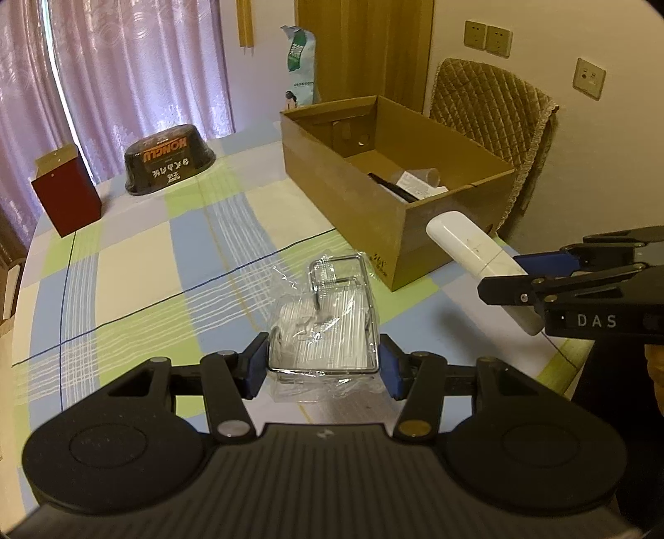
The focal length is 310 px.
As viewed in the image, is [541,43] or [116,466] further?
[541,43]

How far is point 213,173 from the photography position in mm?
585

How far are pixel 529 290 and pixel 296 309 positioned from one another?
0.438ft

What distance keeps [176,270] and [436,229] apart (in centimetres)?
35.4

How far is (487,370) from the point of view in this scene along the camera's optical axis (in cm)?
8.2

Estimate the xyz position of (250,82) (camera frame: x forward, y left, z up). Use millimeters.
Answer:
(1039, 294, 715)

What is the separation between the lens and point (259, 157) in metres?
0.63

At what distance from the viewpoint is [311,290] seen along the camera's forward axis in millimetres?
168

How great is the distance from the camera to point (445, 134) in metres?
0.44

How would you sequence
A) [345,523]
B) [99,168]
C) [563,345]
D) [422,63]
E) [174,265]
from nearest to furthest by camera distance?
1. [345,523]
2. [563,345]
3. [174,265]
4. [422,63]
5. [99,168]

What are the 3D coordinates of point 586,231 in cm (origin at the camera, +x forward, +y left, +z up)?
(63.9, -73.5, 9.3)

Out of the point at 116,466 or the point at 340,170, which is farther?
the point at 340,170

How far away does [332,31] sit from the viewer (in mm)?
655

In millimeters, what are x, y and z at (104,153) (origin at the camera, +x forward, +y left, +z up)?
(1176, 1094, 553)

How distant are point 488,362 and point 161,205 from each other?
583 millimetres

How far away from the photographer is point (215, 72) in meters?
1.22

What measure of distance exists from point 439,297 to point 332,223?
19.4 centimetres

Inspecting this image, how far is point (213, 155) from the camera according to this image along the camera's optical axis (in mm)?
626

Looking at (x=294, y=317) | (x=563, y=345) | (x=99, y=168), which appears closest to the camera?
(x=294, y=317)

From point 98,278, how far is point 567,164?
42.91 inches

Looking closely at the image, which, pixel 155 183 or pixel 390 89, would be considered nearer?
pixel 155 183

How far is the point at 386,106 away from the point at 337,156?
0.886ft

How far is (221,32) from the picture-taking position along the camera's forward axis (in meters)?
1.07
